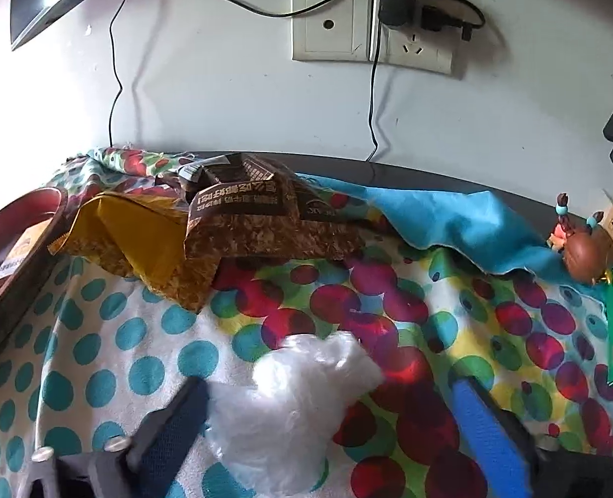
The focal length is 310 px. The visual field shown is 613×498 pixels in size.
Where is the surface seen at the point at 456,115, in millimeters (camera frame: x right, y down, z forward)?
(155, -150, 281)

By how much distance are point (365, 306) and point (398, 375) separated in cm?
4.9

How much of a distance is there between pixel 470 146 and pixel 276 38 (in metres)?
0.25

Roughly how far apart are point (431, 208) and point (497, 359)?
138 millimetres

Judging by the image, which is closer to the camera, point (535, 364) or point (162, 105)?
point (535, 364)

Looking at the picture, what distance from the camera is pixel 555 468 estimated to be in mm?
38

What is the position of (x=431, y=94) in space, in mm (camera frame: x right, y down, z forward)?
(127, -169, 277)

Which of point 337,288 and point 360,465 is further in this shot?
point 337,288

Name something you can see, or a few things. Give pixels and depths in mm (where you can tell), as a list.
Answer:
- small figurine (582,248): 166 mm
- yellow packet (133,243): 180 mm
- crumpled clear plastic bag (283,403)
- dotted cloth (83,353): 151 mm

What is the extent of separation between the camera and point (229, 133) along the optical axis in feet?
1.26

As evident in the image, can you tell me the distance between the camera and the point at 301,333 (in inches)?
6.32

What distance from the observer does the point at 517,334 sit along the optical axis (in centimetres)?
14.7

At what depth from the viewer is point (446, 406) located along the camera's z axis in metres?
0.12

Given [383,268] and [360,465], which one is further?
[383,268]

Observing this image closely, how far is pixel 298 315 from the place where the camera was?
170 mm

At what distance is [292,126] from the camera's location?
354 mm

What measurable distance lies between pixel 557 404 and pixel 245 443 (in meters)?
0.16

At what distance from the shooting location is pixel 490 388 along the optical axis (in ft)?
0.39
